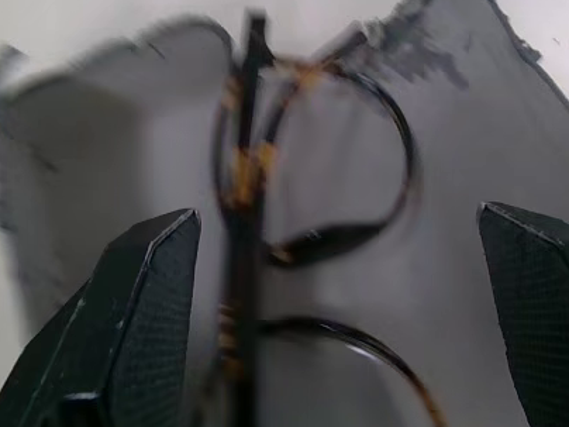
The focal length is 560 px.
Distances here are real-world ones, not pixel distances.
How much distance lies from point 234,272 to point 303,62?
6.2 cm

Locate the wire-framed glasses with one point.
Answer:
[244,164]

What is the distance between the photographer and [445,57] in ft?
0.52

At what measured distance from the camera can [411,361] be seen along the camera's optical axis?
0.12 metres

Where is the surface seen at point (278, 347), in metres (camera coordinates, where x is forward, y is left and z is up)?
(0.121, 0.001, -0.029)

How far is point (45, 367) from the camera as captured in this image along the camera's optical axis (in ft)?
0.20

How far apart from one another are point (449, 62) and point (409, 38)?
1.4cm

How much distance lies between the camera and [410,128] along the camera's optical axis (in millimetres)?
148

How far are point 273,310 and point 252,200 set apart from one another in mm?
27

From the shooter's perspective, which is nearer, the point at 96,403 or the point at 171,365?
the point at 96,403

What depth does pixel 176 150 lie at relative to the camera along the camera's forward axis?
0.440ft

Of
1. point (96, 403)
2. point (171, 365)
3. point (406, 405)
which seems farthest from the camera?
point (406, 405)

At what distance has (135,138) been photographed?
13.3cm

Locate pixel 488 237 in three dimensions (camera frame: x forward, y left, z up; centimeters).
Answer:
(10.1, -3.7, -0.4)

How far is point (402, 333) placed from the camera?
0.416 feet

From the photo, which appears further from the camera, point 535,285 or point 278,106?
point 278,106

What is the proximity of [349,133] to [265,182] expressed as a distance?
0.03 metres

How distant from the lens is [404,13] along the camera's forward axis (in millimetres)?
164
